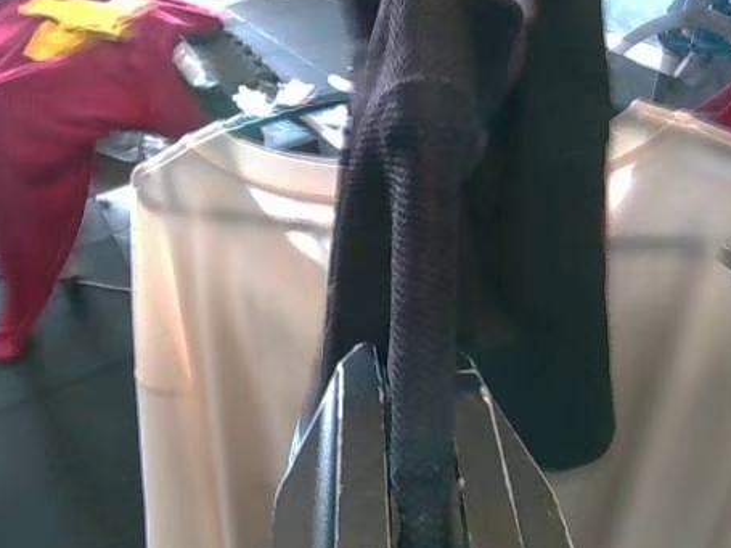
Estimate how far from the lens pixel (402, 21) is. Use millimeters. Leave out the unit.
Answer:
90
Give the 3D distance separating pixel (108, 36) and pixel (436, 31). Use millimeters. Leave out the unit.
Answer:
1413
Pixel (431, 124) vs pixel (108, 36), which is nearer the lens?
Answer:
pixel (431, 124)
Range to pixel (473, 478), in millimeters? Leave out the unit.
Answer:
72
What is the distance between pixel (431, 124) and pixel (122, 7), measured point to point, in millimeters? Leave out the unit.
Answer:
1503
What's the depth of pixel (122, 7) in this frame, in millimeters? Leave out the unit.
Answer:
1379
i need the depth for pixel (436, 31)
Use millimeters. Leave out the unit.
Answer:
88
